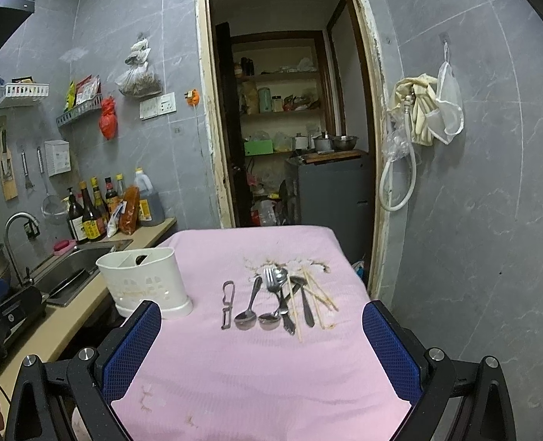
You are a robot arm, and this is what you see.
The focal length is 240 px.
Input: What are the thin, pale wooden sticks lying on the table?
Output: Chopsticks
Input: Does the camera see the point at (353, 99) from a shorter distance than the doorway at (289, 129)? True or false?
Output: true
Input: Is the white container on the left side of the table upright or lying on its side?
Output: The white container is lying on its side.
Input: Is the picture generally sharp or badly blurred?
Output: Generally sharp
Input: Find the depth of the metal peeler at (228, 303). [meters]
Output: 0.442
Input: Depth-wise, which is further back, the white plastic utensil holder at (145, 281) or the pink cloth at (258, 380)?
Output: white plastic utensil holder
